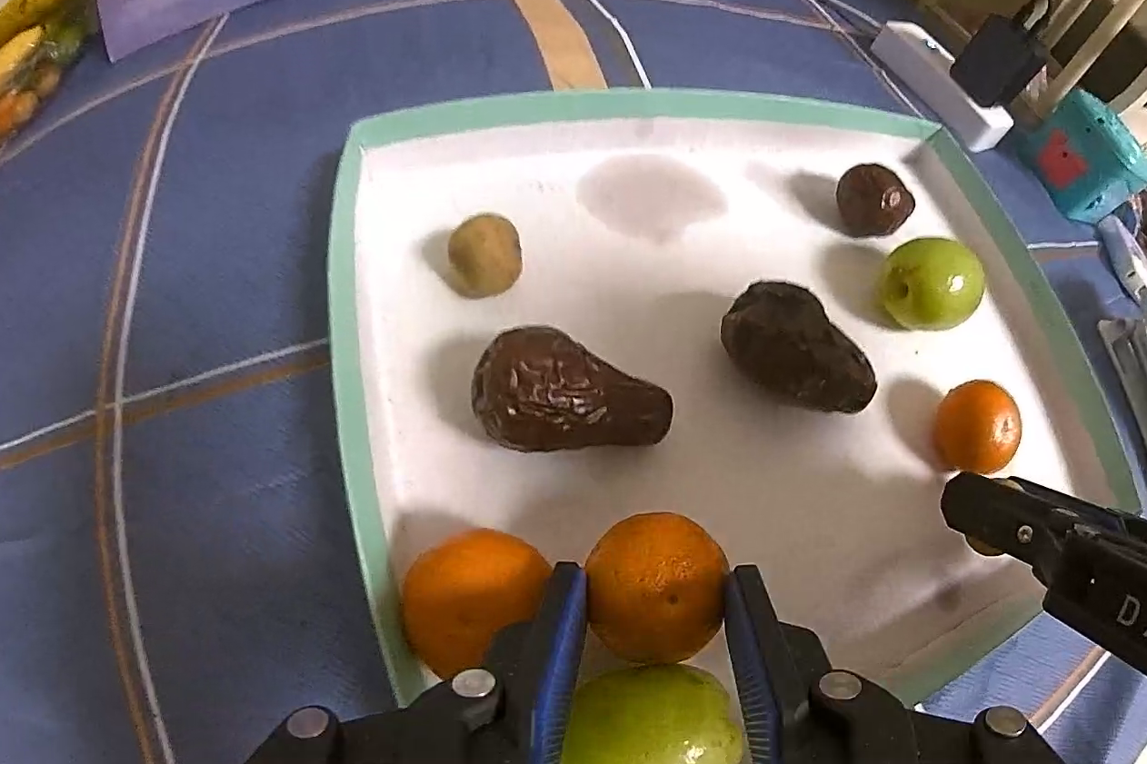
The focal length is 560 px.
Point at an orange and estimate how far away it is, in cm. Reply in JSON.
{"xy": [657, 572], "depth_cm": 11.4}
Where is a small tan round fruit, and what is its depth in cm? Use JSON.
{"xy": [485, 257], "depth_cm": 15.6}
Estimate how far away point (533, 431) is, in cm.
13.6
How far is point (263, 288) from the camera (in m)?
0.16
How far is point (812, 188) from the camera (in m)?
0.23
